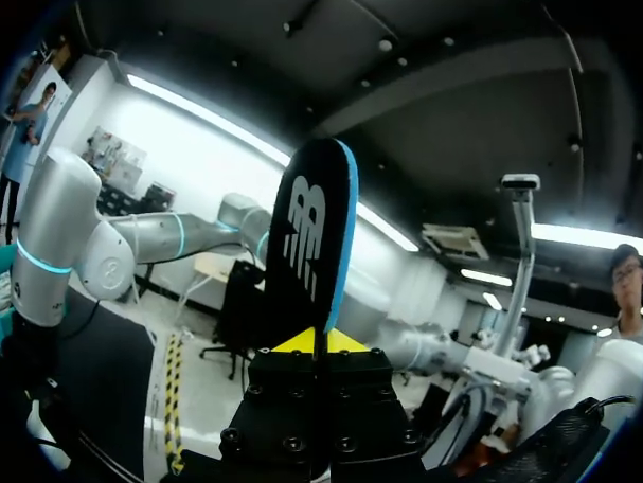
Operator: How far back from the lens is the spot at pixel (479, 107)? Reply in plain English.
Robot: The spot at pixel (479, 107) sits 1.52 metres from the camera.
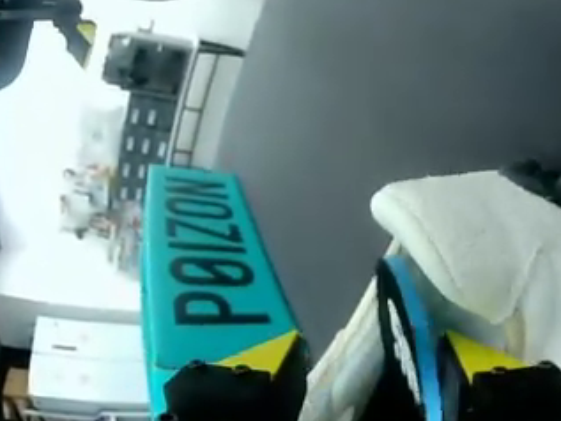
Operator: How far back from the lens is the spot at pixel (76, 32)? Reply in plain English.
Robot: The spot at pixel (76, 32) sits 0.24 metres from the camera.
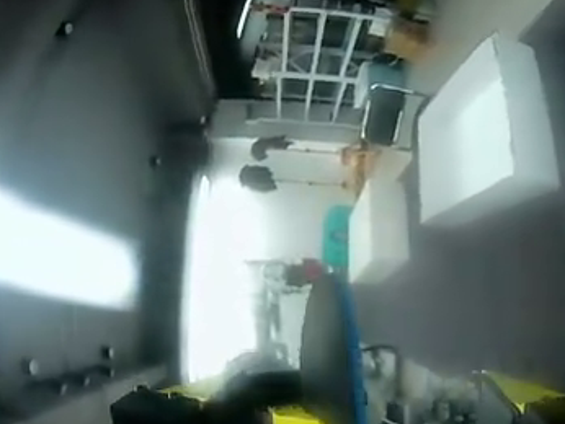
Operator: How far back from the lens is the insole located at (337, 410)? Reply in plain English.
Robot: The insole located at (337, 410) sits 0.14 metres from the camera.
